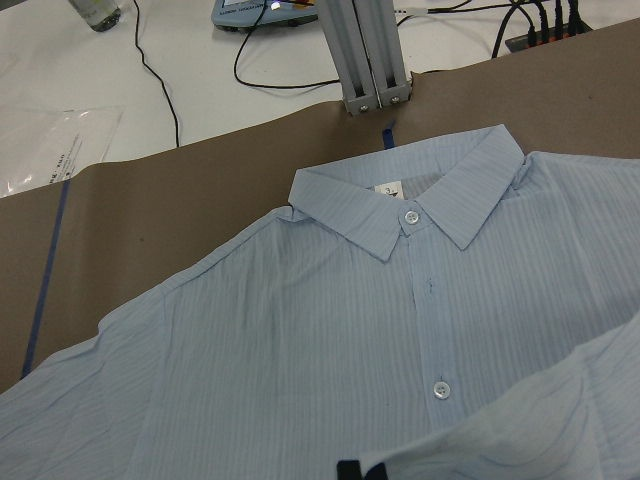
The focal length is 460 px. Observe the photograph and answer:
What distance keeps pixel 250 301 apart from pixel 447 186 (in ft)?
0.685

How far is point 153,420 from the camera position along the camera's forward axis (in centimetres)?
40.3

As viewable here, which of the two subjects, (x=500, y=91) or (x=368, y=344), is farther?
(x=500, y=91)

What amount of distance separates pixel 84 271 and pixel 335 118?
12.55 inches

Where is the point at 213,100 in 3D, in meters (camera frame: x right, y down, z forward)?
(-0.170, -0.218, 0.732)

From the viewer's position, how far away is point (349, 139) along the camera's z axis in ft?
1.568

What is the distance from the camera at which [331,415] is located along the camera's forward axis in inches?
14.14

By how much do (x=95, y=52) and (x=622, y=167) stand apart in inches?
35.70

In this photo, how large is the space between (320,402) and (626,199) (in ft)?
0.958

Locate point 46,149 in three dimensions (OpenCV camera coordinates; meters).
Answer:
(-0.474, -0.154, 0.797)

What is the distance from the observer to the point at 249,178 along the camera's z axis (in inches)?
19.48

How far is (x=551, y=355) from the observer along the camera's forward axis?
335 mm

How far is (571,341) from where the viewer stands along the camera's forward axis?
0.335 m

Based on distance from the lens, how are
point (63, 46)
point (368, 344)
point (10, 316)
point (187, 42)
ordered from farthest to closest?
1. point (63, 46)
2. point (187, 42)
3. point (10, 316)
4. point (368, 344)

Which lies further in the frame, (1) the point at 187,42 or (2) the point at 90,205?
(1) the point at 187,42

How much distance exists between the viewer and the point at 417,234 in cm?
40.8

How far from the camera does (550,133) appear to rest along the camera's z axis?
0.414 m

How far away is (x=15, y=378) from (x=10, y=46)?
861 mm

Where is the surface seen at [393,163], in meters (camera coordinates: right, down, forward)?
(0.070, -0.073, 0.448)

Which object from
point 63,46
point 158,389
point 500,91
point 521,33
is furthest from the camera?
point 63,46

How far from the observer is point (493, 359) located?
34.5cm

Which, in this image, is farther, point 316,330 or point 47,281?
point 47,281

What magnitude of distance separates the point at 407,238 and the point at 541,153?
0.139 meters
